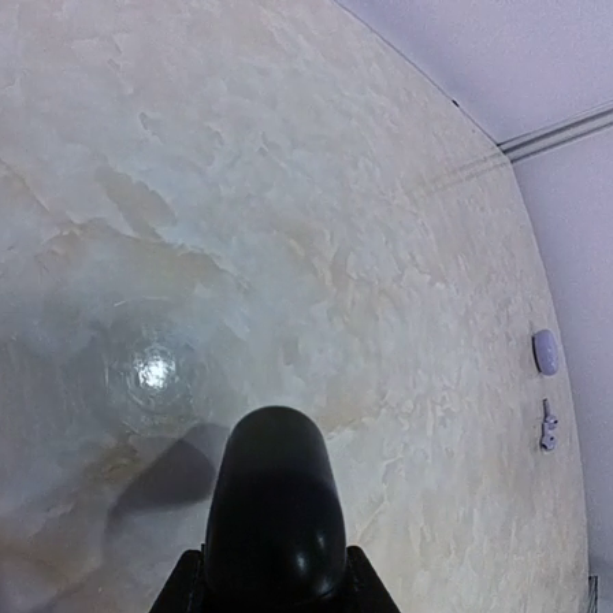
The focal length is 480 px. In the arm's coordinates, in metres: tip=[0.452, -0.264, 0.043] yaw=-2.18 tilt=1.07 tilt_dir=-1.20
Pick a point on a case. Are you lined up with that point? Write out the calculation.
Case: at (275, 520)
Going straight down, the gripper lands at: (176, 555)
Error right in the image ≈ -0.019 m (measured parallel to the ground, though from here the point appears right of the landing spot)
Error up in the image ≈ 0.012 m
Image right, in the arm's axes = (cos(yaw), sin(yaw)) = (cos(-2.18), sin(-2.18)) = (-0.572, -0.820)
Image up, in the arm's axes = (-sin(yaw), cos(yaw)) = (0.820, -0.572)
Move = error right × image right + error up × image up = -0.019 × (-0.572, -0.820) + 0.012 × (0.820, -0.572) = (0.021, 0.009) m
Target = tip + move = (0.452, -0.264) + (0.021, 0.009) = (0.473, -0.255) m
Distance to move = √(0.021² + 0.009²) = 0.023 m
Lined up (within 0.02 m)? 0.023 ≥ 0.02, so no
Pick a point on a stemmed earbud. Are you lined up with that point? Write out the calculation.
Stemmed earbud: at (549, 428)
Going straight down, the gripper lands at: (176, 555)
Error right in the image ≈ 0.432 m
Error up in the image ≈ 0.064 m
Image right, in the arm's axes = (cos(yaw), sin(yaw)) = (cos(-2.18), sin(-2.18)) = (-0.572, -0.820)
Image up, in the arm's axes = (-sin(yaw), cos(yaw)) = (0.820, -0.572)
Move = error right × image right + error up × image up = 0.432 × (-0.572, -0.820) + 0.064 × (0.820, -0.572) = (-0.195, -0.391) m
Target = tip + move = (0.452, -0.264) + (-0.195, -0.391) = (0.257, -0.655) m
Distance to move = √((-0.195)² + (-0.391)²) = 0.437 m
Lined up (within 0.02 m)? 0.437 ≥ 0.02, so no
